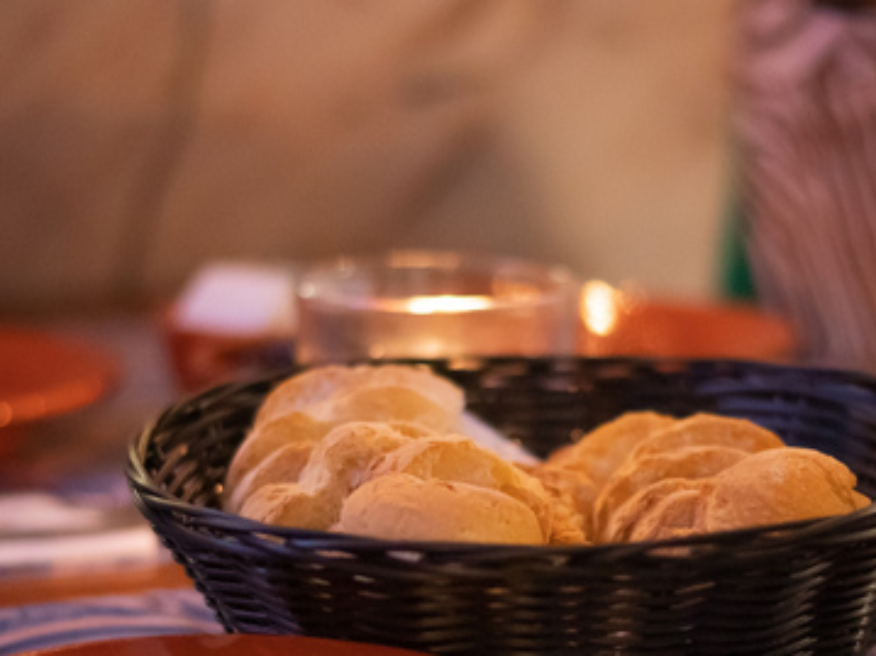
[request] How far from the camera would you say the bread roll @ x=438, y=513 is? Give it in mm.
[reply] About 491 millimetres.
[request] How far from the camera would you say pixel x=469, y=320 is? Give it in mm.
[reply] About 730 millimetres.
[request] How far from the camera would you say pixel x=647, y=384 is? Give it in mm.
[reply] About 663 millimetres.
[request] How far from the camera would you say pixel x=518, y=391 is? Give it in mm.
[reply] About 666 millimetres.
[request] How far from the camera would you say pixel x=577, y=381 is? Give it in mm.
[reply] About 664 millimetres.
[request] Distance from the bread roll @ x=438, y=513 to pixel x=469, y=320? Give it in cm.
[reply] Straight line: 24.5 centimetres.
